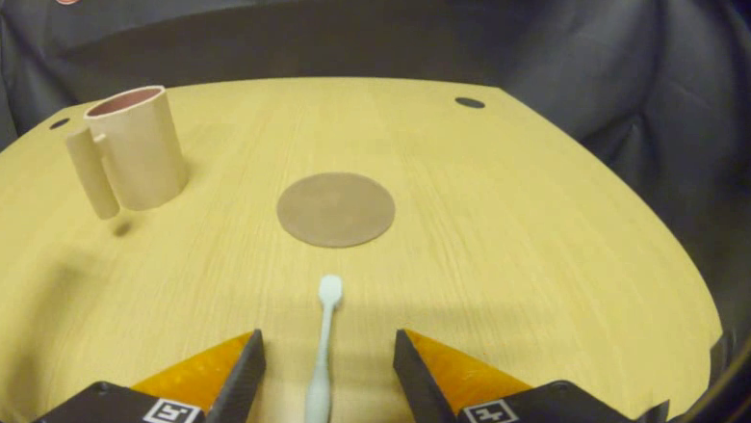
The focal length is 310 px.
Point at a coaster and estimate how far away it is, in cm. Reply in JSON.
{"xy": [335, 209], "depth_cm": 23.9}
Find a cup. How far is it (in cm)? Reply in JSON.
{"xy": [137, 146], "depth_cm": 20.1}
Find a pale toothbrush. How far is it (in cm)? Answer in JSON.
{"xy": [318, 385], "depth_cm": 12.0}
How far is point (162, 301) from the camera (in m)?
0.163
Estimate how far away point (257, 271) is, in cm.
18.8
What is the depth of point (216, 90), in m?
0.541
